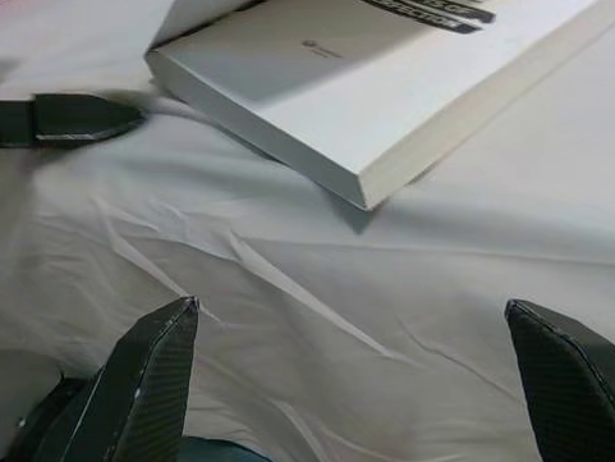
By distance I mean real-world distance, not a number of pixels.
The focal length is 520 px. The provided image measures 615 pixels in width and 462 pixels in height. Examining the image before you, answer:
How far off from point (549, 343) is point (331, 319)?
120 mm

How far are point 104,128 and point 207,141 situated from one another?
0.154 ft

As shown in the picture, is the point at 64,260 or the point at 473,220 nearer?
the point at 473,220

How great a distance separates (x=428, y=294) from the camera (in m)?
0.18

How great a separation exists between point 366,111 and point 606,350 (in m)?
0.12

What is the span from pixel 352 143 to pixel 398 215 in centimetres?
2.9

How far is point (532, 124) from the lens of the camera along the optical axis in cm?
20.2

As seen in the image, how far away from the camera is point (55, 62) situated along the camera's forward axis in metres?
0.29

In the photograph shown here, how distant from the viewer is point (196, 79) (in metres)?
0.22

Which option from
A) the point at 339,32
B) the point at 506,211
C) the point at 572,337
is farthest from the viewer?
the point at 339,32

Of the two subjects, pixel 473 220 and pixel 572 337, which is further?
pixel 473 220

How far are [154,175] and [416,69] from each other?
4.50 inches

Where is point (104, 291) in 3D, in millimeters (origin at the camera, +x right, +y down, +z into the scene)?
(-101, 30, 261)

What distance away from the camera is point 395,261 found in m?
0.18

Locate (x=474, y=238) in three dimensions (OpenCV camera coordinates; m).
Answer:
(0.056, 0.003, 0.173)

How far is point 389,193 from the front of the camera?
0.584 feet

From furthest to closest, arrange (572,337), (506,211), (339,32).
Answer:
(339,32)
(506,211)
(572,337)

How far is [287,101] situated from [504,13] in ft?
0.34

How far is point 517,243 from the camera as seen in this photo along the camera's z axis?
0.555 ft

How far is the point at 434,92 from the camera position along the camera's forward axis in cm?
19.1

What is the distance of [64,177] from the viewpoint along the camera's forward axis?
235mm

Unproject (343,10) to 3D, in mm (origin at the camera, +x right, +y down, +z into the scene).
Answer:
(17, -100, 242)

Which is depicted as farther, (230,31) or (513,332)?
(230,31)
